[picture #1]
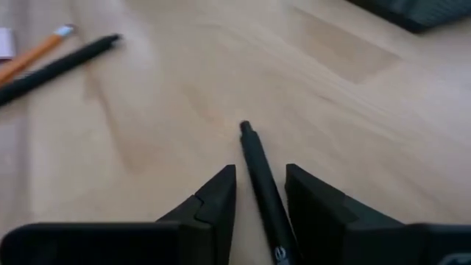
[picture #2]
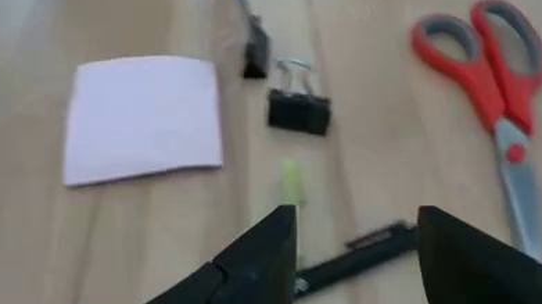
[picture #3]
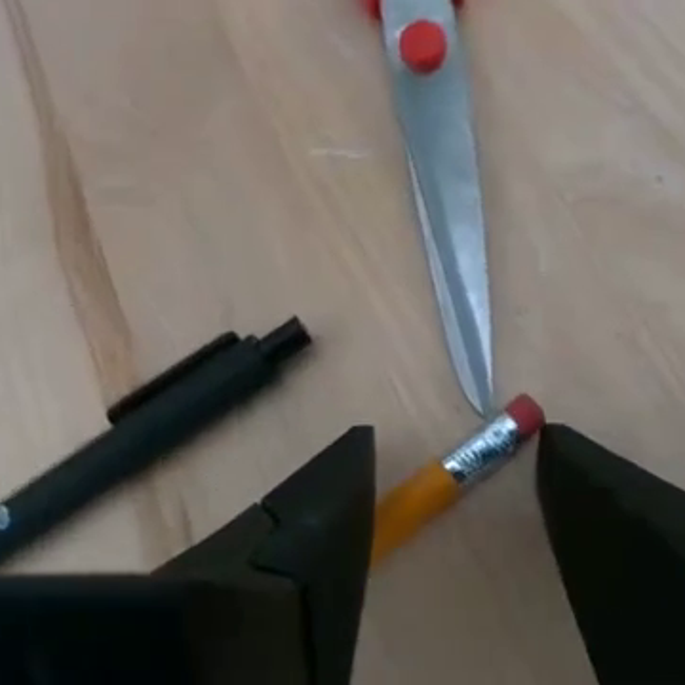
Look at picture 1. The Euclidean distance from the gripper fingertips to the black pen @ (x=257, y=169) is 0.2 centimeters.
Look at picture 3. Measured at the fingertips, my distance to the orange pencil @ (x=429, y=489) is 1.3 centimeters.
